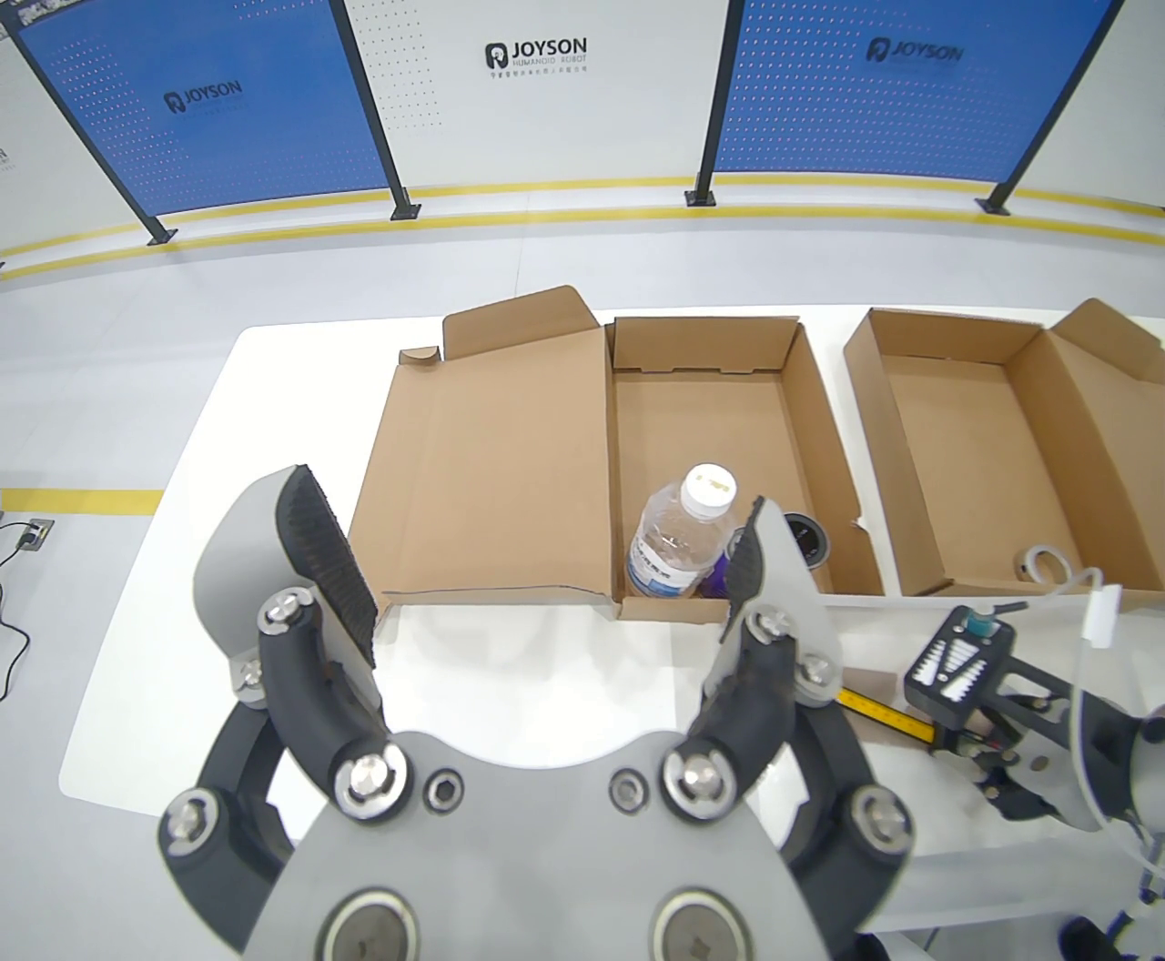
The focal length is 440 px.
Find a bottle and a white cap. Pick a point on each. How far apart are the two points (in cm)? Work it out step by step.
Bottle: at (685, 525), depth ≈ 28.5 cm
White cap: at (710, 489), depth ≈ 26.2 cm
Gap in the image plane ≈ 2.5 cm
Depth gap = 28.5 − 26.2 = 2.3 cm
Distance = √(gap in the image plane² + depth gap²) = √(2.5² + 2.3²) = 3.4 cm
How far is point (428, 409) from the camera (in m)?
0.514
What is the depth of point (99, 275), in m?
2.205
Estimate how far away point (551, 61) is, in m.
1.678
